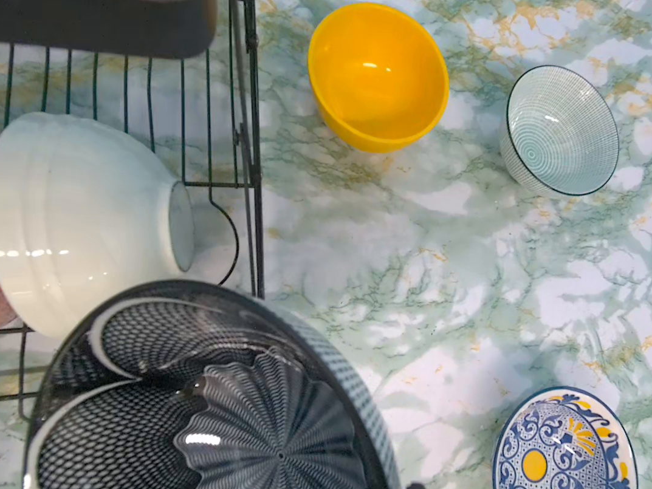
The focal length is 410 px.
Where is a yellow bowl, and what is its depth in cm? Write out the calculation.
Location: (379, 78)
Endpoints: (315, 96), (440, 54)
Span in pixels = √((440 - 315)² + (96 - 54)²) = 132 px
Physical span ≈ 10.6 cm
Distance from the camera = focal length · physical span / span in pixels = 410 · 10.6 / 132 = 32.9 cm
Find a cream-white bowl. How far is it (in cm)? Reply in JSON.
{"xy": [87, 206], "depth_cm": 19.3}
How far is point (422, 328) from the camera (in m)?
0.351
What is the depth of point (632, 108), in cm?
46.9
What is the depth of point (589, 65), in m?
0.460
